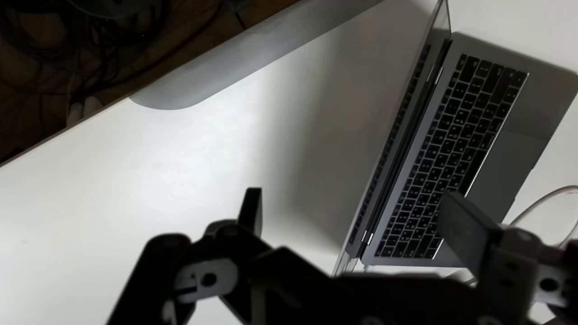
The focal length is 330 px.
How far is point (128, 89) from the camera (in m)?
1.055
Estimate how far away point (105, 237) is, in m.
0.374
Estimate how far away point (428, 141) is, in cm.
40.6
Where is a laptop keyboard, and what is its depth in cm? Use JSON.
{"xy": [486, 84], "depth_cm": 39.0}
